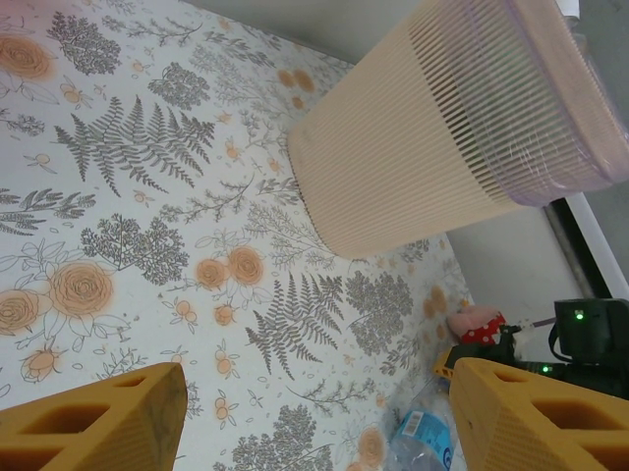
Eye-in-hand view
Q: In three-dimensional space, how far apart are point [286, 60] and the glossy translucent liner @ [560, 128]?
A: 40.2 centimetres
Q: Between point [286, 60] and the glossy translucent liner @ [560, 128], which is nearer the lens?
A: the glossy translucent liner @ [560, 128]
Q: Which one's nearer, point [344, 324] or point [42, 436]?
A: point [42, 436]
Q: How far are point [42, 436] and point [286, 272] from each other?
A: 35.9 centimetres
